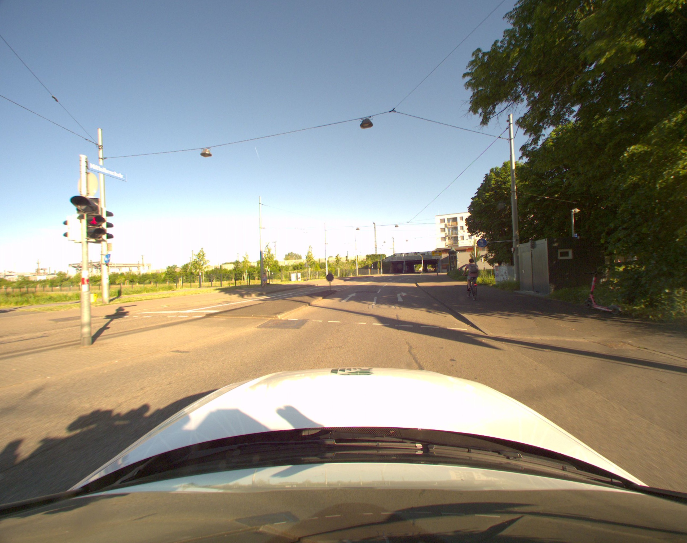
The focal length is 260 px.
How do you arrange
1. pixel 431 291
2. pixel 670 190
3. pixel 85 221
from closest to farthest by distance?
1. pixel 85 221
2. pixel 670 190
3. pixel 431 291

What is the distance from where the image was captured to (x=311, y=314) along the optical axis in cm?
926

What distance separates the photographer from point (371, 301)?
13.0 m

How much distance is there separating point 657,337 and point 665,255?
2.67 metres

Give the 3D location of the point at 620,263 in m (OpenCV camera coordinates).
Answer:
(8.83, -0.22, 8.35)

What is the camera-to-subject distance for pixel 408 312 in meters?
9.43

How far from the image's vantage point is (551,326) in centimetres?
644

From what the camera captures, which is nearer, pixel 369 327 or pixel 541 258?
pixel 369 327

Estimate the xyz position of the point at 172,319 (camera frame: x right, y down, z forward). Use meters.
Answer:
(-6.56, 1.80, 9.57)

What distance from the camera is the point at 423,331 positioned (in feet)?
21.0

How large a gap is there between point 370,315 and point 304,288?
21.7m

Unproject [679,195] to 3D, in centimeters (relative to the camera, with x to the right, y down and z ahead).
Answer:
(819, -182, 636)

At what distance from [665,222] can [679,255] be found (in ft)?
3.36

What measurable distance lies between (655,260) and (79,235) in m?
14.3

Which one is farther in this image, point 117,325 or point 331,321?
point 117,325

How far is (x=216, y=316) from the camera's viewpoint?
9057mm

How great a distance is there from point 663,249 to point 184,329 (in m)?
12.9

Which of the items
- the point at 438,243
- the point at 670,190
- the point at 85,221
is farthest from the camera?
the point at 438,243

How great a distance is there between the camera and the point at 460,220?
76.2m

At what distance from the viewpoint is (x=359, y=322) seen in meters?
7.64

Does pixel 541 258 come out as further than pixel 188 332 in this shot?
Yes

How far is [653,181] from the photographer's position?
18.7ft

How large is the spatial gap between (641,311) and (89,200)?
13.9 m
